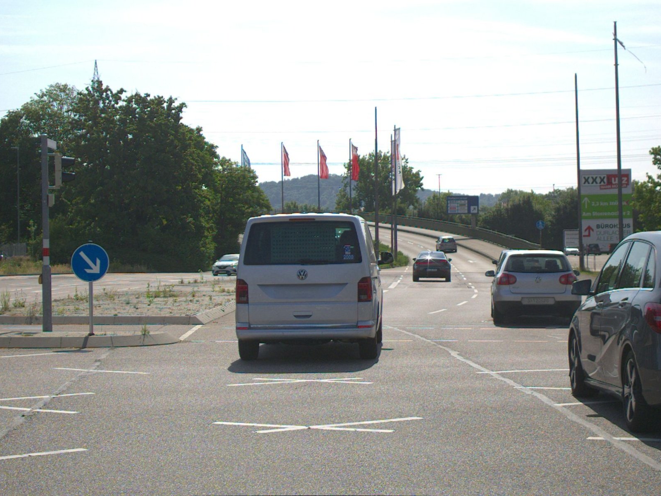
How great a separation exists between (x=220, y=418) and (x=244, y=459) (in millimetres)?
2413

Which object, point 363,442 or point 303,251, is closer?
point 363,442

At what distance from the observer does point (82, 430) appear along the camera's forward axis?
11.4 metres

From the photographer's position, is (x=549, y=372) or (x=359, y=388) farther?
(x=549, y=372)

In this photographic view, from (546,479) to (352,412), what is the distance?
154 inches

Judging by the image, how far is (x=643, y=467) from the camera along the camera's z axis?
909 centimetres

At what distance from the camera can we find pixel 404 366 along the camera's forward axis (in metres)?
17.4

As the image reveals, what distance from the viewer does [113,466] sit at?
944 centimetres

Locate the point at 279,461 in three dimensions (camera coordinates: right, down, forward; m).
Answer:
(-0.35, 1.46, 9.72)

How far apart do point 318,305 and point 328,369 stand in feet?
2.72

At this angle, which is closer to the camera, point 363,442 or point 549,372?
point 363,442

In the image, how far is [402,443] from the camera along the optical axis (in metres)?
10.3

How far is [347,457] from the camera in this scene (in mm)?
9605

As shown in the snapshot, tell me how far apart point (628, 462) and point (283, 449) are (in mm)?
2432

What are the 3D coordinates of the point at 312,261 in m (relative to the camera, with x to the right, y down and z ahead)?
(-0.23, 0.16, 17.56)

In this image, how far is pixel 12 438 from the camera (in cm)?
1080

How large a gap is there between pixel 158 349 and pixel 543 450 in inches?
461

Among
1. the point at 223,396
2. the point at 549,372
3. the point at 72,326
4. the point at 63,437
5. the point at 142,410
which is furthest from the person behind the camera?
the point at 72,326

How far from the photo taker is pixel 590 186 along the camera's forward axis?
79377mm

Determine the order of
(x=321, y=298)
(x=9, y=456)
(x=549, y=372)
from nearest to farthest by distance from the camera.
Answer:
(x=9, y=456) → (x=549, y=372) → (x=321, y=298)

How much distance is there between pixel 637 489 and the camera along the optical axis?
8.38 meters

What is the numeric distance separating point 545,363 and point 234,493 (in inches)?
394

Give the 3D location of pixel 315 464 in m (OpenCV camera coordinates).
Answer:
(-0.10, 1.43, 9.43)
